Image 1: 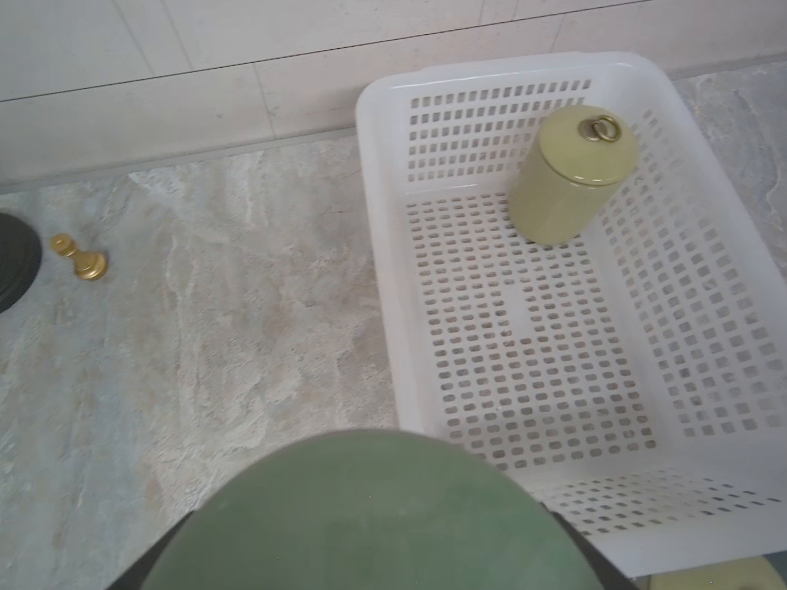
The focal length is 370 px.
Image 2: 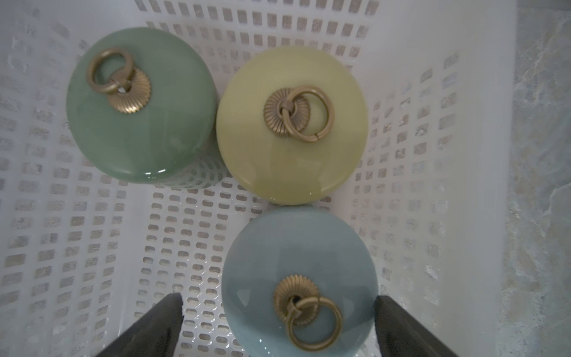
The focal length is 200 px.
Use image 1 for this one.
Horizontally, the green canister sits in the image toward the right.
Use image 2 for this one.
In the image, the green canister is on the left.
